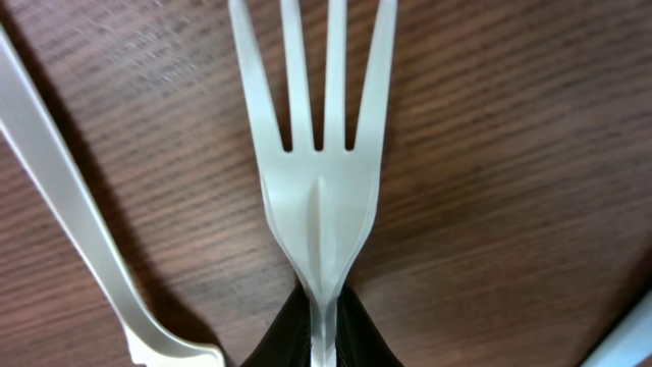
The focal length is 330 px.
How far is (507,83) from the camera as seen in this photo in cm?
6.6

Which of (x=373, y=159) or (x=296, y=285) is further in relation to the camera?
(x=296, y=285)

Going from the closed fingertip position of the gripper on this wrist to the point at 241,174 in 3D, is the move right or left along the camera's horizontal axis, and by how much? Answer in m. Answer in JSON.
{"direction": "left", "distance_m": 0.018}

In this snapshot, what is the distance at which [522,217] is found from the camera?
0.272 feet

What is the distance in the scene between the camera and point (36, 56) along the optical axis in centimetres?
6.3

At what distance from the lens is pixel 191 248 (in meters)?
0.088

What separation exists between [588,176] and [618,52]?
0.028 metres

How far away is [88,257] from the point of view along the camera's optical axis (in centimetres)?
8.1

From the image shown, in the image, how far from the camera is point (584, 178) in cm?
7.7

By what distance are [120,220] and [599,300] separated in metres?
0.138

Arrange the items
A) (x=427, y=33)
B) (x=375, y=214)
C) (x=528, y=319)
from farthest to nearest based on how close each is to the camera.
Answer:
(x=528, y=319)
(x=375, y=214)
(x=427, y=33)

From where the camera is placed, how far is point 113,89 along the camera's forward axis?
0.066 metres

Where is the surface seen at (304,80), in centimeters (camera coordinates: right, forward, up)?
(-0.4, 6.5, 2.0)

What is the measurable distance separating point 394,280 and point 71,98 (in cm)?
8.9

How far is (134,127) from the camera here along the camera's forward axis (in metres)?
0.071

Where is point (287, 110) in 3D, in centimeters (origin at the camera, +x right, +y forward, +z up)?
(-0.8, 6.8, 1.5)

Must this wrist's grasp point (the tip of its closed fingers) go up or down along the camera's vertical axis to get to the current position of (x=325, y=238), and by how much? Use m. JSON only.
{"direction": "up", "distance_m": 0.021}

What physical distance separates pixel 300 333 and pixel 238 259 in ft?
0.101

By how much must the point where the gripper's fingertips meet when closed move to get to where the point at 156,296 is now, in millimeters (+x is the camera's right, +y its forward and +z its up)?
(-49, 2, 1)

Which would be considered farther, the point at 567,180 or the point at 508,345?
the point at 508,345

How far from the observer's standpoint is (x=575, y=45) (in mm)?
62

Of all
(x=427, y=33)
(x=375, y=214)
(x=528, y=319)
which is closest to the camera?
(x=427, y=33)

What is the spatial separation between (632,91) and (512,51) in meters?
0.028

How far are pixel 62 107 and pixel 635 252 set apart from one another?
0.145m

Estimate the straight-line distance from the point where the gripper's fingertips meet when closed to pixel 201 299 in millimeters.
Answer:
36

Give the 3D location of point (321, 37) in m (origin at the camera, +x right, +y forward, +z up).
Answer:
(-0.001, 0.061, 0.027)
